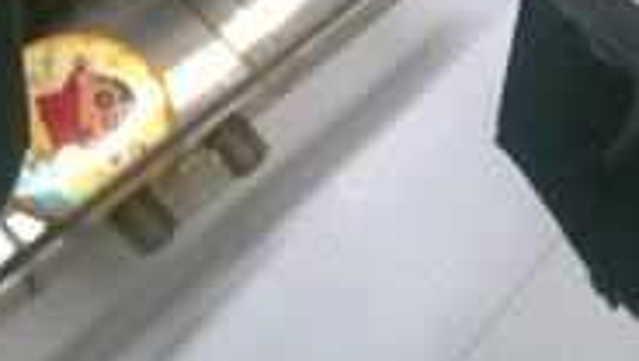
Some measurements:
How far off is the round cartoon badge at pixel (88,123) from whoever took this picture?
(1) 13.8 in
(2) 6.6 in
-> 2
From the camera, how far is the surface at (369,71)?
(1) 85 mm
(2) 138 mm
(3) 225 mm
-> 3
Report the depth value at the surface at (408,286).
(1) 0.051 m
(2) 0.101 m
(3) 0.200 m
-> 3
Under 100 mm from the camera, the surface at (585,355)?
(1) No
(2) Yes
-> 1
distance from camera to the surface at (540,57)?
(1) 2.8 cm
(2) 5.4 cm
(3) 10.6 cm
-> 3
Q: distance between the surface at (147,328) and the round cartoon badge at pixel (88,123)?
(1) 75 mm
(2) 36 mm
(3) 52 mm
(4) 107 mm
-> 3
